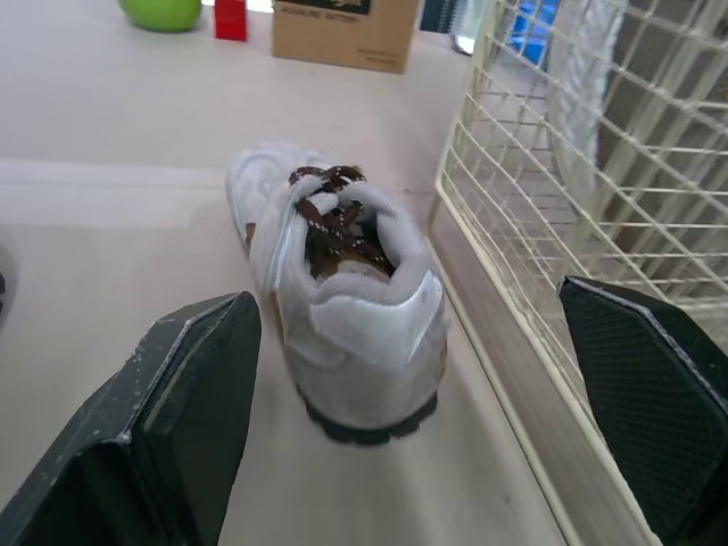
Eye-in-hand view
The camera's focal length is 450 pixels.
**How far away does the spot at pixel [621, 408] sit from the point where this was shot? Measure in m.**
About 0.078 meters.

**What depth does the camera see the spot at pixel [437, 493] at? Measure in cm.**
About 13.2 centimeters.

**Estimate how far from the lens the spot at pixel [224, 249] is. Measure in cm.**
About 19.6 centimeters.

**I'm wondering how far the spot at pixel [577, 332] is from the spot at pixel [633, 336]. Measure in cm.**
About 2.0 centimeters.

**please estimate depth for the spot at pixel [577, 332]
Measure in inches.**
About 3.7 inches.

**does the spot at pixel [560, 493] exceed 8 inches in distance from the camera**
No.

